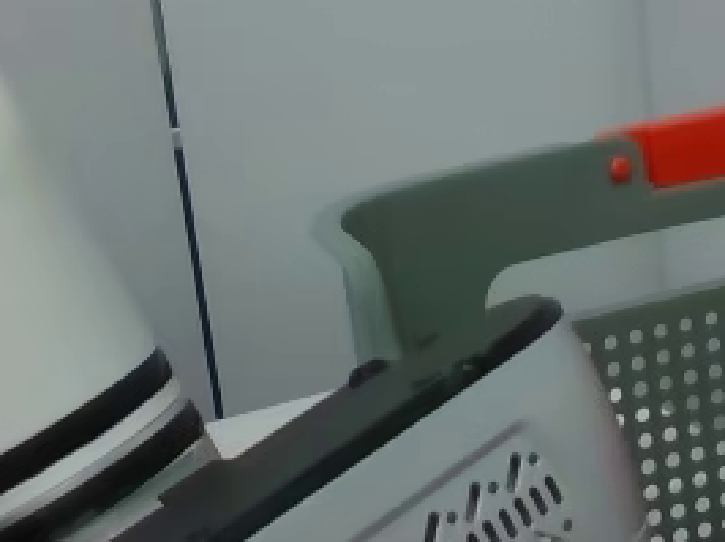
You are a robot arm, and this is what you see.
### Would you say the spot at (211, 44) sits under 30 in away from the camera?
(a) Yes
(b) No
b

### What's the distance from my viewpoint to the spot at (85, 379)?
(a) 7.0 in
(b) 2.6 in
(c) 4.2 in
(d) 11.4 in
d

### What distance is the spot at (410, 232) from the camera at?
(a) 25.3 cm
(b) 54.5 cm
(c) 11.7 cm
b

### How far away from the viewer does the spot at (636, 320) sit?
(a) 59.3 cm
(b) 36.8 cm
a

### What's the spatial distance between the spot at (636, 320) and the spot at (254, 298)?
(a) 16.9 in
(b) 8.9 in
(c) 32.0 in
a

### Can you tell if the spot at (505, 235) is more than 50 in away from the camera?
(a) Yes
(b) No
b

